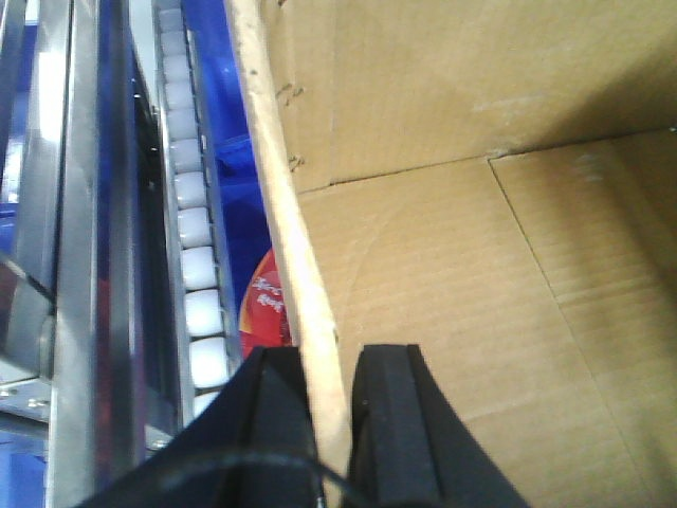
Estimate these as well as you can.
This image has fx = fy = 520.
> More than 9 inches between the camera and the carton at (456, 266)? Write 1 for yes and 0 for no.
1
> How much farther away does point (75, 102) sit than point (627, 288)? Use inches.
3.9 inches.
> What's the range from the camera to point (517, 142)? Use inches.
13.8 inches.
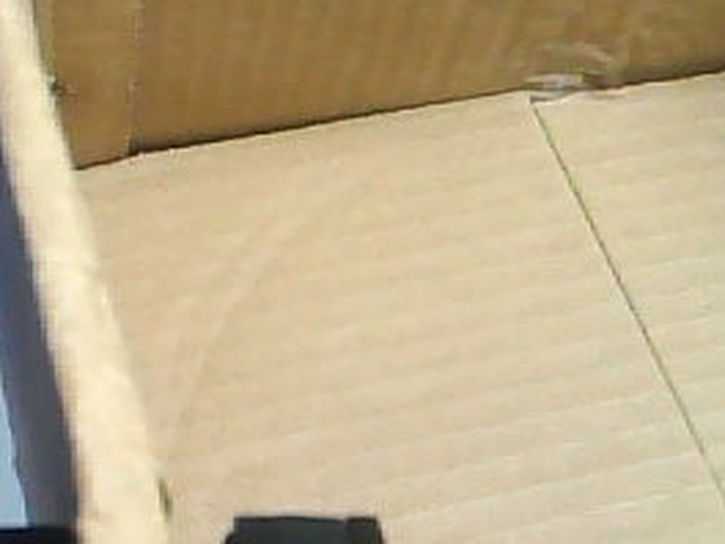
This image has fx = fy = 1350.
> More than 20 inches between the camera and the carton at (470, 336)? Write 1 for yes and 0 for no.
0
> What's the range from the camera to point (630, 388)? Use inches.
13.0 inches.
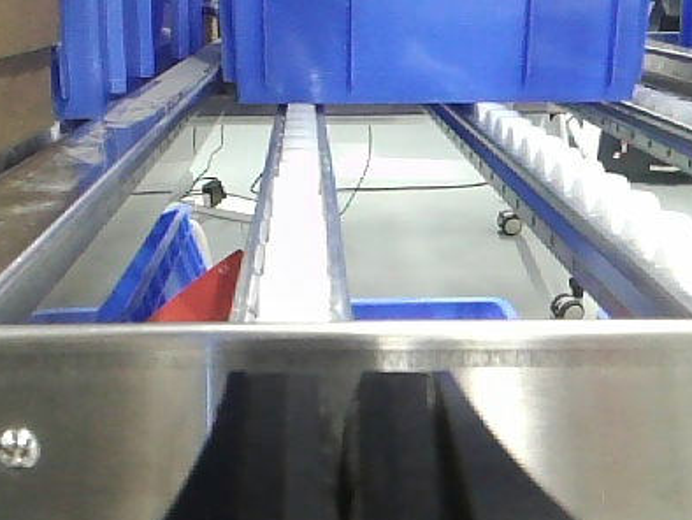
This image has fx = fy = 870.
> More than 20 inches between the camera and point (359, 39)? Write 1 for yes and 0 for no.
1
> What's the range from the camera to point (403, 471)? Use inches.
3.7 inches.
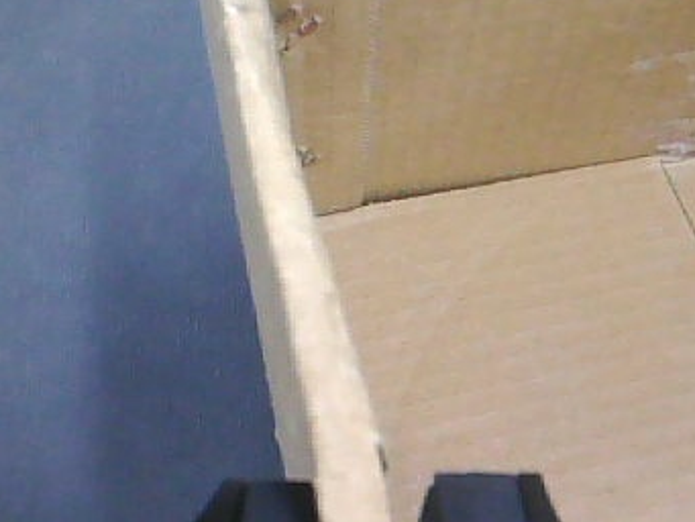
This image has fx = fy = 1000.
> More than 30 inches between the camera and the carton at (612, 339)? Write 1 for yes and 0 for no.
0
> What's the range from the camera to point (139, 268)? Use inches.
20.6 inches.
